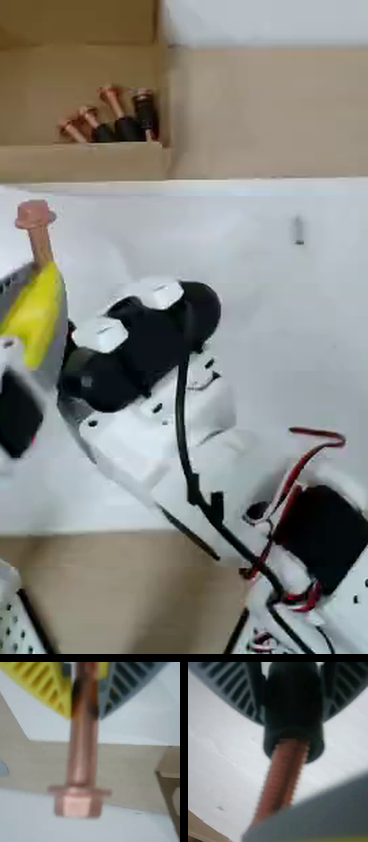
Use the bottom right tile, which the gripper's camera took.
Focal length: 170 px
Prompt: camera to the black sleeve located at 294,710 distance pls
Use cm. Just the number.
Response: 5.3

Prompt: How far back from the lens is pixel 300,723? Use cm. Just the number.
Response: 5.1

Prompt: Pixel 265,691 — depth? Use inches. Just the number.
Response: 2.4

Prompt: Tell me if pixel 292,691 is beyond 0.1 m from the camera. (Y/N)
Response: N

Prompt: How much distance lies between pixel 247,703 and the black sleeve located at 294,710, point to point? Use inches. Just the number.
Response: 0.7

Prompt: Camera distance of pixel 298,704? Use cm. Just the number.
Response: 5.4

